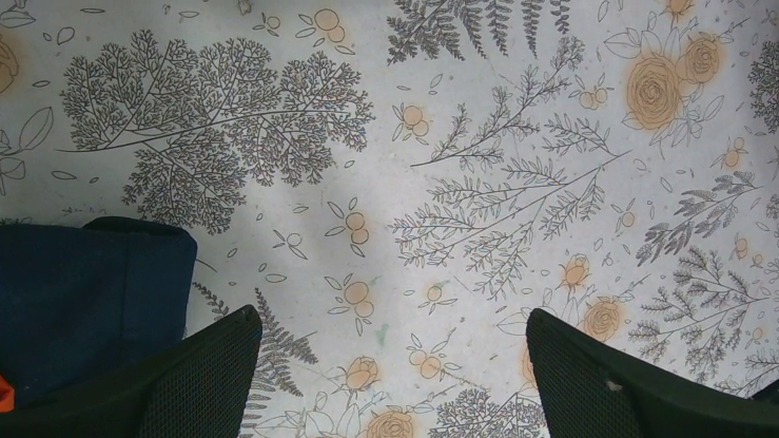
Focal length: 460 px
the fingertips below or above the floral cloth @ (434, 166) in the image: below
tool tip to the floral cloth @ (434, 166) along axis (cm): 10.8
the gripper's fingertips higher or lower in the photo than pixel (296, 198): lower
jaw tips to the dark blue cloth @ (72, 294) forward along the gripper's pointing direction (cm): 2.1
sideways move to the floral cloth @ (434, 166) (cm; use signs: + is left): -1.9
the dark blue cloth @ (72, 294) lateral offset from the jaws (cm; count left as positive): +12.8
